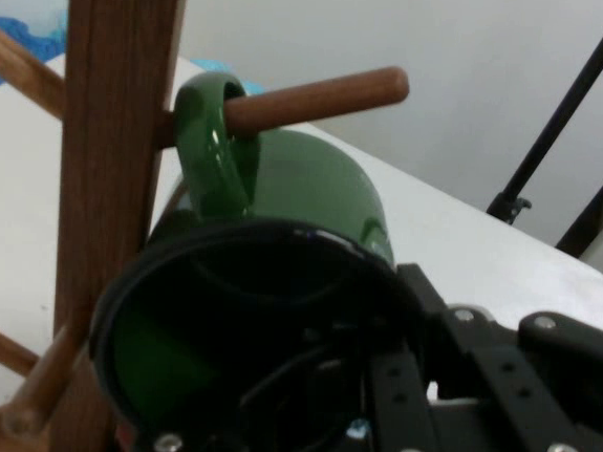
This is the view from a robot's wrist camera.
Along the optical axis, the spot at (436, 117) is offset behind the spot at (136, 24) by 87.2 cm.
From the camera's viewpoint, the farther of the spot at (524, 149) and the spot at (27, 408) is the spot at (524, 149).
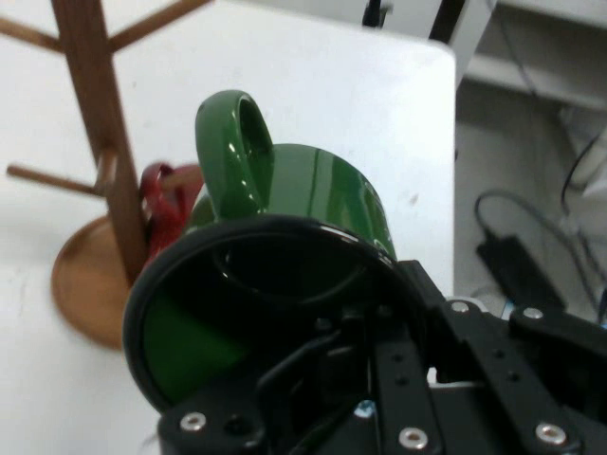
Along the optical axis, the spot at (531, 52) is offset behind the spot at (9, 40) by 63.1 cm.
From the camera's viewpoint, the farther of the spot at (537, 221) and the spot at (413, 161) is the spot at (537, 221).
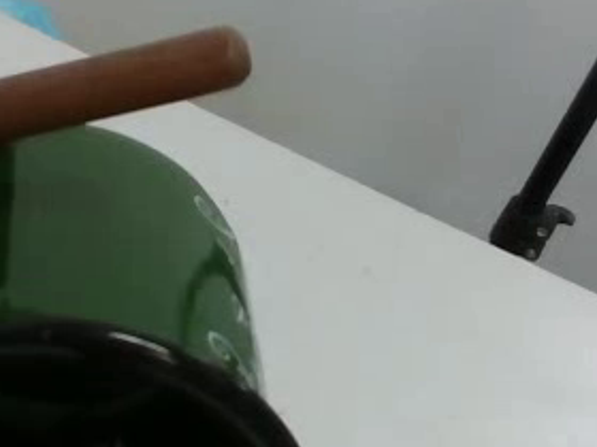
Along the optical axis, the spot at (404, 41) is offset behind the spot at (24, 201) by 84.3 cm.
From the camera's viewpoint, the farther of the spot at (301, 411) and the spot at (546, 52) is the spot at (546, 52).
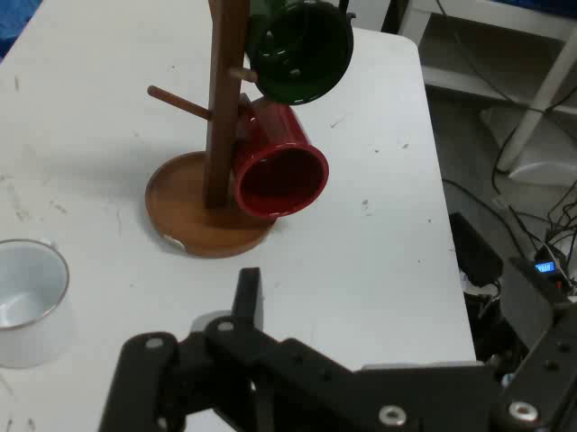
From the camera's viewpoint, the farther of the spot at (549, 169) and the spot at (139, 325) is the spot at (549, 169).
